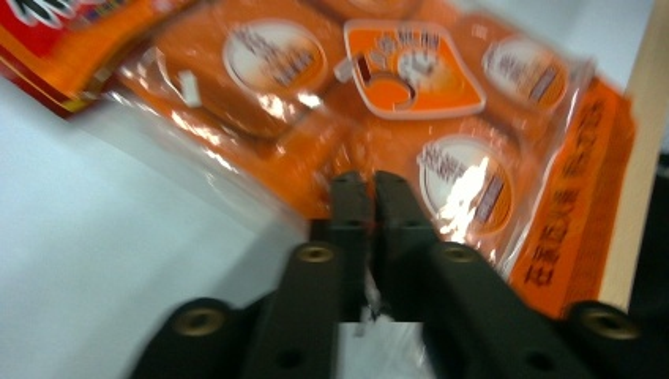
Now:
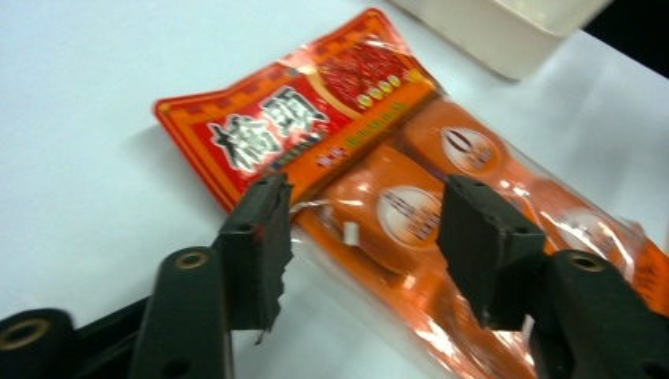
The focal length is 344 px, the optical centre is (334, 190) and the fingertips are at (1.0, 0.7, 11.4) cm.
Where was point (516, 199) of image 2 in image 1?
[432, 39]
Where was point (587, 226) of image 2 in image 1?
[522, 63]
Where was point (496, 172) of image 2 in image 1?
[407, 8]
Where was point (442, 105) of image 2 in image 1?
out of view
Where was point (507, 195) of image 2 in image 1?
[419, 32]
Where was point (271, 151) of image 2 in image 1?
[88, 1]
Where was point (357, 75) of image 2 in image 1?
out of view
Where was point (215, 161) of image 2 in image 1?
out of view
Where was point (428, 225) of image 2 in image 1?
[295, 67]
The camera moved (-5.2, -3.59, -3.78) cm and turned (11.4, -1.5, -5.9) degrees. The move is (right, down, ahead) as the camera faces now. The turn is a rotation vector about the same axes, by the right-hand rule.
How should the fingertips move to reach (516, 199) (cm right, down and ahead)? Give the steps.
Same point in image 1: (432, 39)
Lens distortion: small
With the camera's turn undone = (432, 39) rotated by (-11.4, 1.5, 5.9) degrees = (446, 124)
Disparity in y = 124 - 199 = -75 px
Pixels from centre = 124 - 190 = -66 px
Depth = (focal length × move down - pixels from centre × move ahead) / disparity = (344 × (-3.59) - (-66) × (-3.78)) / (-75) = (-1234.96 - 249.48) / (-75) = -1484.44 / (-75) = 19.8 cm
Right of the camera = (x - centre x) × depth / focal length = (516 - 334) × 19.8 / 344 = 10.5 cm
Down from the camera = (y - centre y) × depth / focal length = (199 - 190) × 19.8 / 344 = 0.5 cm
Offset = (right, down, depth) - fingertips = (10.5, 0.5, 19.8) - (1.0, 0.7, 11.4) = (9.5, -0.2, 8.4) cm
Between the fingers? no
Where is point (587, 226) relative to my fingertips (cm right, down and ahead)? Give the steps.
Same point in image 1: (522, 63)
Lens distortion: small
With the camera's turn undone = (522, 63) rotated by (-11.4, 1.5, 5.9) degrees = (533, 154)
Disparity in y = 154 - 226 = -72 px
Pixels from centre = 154 - 190 = -36 px
Depth = (focal length × move down - pixels from centre × move ahead) / disparity = (344 × (-3.59) - (-36) × (-3.78)) / (-72) = (-1234.96 - 136.08) / (-72) = -1371.04 / (-72) = 19.0 cm
Right of the camera = (x - centre x) × depth / focal length = (587 - 334) × 19.0 / 344 = 14.0 cm
Down from the camera = (y - centre y) × depth / focal length = (226 - 190) × 19.0 / 344 = 2.0 cm
Offset = (right, down, depth) - fingertips = (14.0, 2.0, 19.0) - (1.0, 0.7, 11.4) = (13.0, 1.3, 7.6) cm
Between the fingers? no
